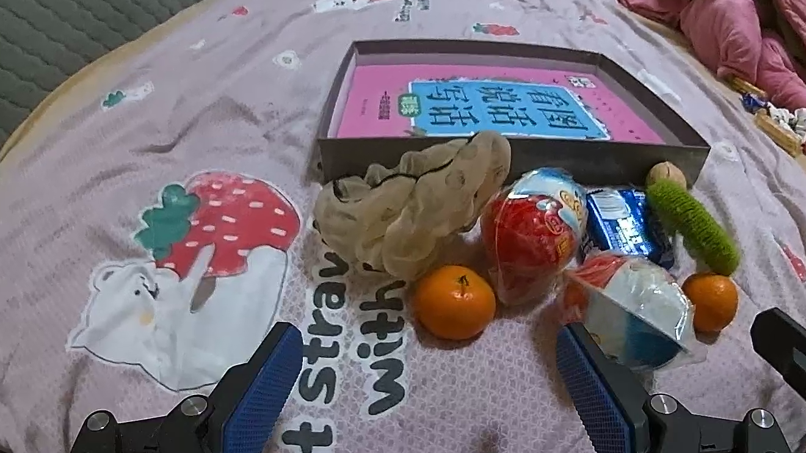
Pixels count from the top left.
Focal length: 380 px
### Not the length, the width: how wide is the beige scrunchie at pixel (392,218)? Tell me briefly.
Somewhere near 4.8 cm.

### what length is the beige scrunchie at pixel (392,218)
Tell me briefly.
I'd say 8.9 cm.

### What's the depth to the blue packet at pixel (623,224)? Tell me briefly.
Depth: 20.3 cm.

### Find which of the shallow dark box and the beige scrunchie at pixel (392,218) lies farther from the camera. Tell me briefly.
That would be the shallow dark box.

